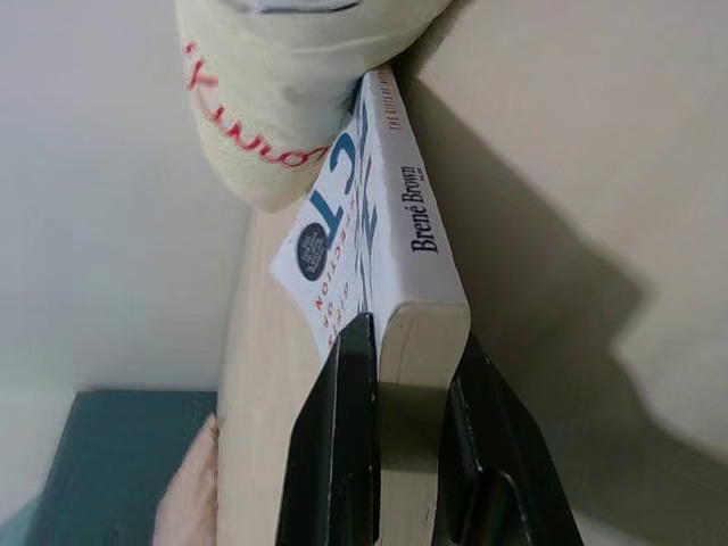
Question: What depth does the camera see pixel (x=411, y=291) at?
Answer: 0.069m.

Question: In three-dimensional space, how far apart are pixel (x=238, y=76) and pixel (x=411, y=291)?
Answer: 0.190m.

Question: Distance to pixel (x=312, y=280) exceeds distance to pixel (x=366, y=404) by how much?
Answer: 0.177m.

Question: Please give distance of pixel (x=312, y=280) from pixel (x=332, y=309).
Answer: 0.036m.

Question: What is the distance between the camera and pixel (x=332, y=309)?
Answer: 0.216m.

Question: Given 0.2m, is pixel (x=396, y=189) nearer the camera than that? Write 1 for yes and 0 for no.
Answer: 1

Question: What's the depth to pixel (x=238, y=76)?
Answer: 0.220m.

